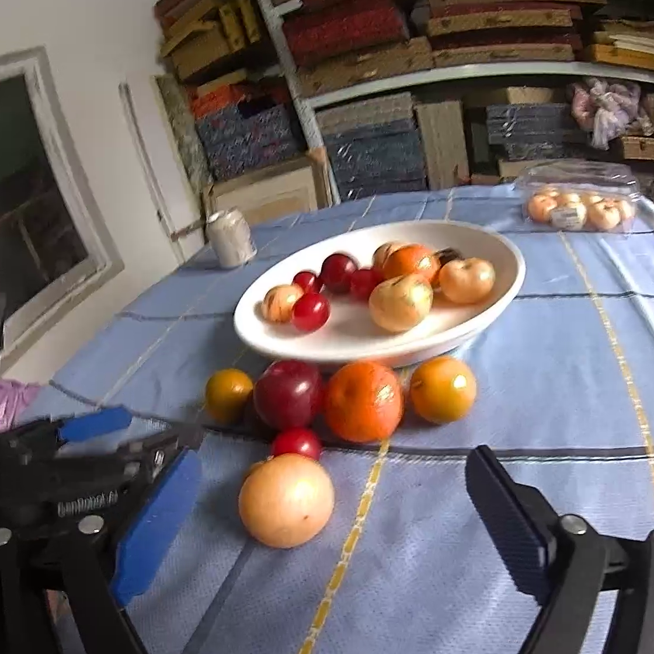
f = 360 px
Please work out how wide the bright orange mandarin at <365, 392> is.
4.2cm
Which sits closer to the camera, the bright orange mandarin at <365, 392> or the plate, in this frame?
the bright orange mandarin
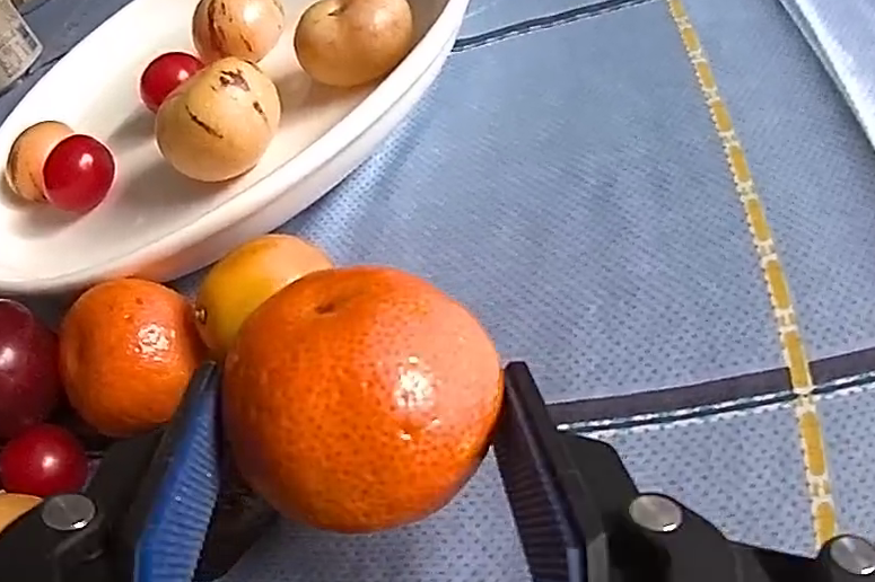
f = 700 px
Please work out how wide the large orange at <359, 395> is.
4.3cm
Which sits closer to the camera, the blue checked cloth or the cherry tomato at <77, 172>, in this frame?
the blue checked cloth
